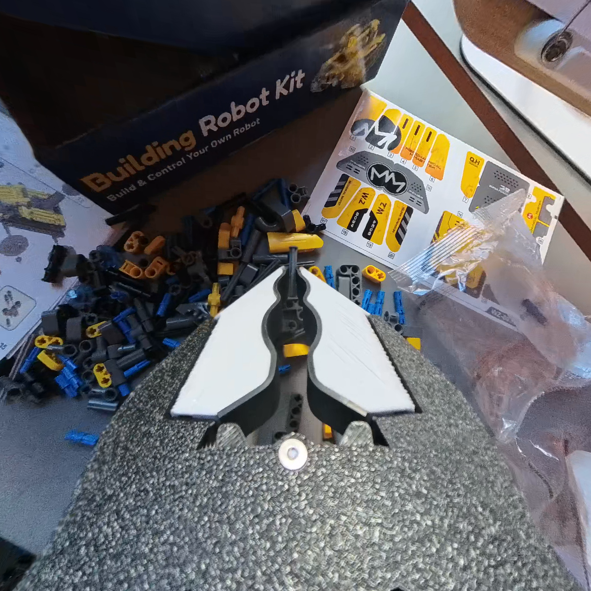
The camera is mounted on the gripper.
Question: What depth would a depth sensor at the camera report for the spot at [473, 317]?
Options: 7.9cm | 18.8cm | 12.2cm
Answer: 18.8cm

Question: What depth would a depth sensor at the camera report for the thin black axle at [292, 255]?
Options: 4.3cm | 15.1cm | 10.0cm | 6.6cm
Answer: 15.1cm

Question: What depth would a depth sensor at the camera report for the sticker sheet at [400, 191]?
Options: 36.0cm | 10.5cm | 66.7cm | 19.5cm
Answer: 19.5cm

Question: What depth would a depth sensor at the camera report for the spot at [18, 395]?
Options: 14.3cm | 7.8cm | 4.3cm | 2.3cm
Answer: 14.3cm

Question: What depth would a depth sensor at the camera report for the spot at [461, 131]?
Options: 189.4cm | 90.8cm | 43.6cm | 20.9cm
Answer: 20.9cm

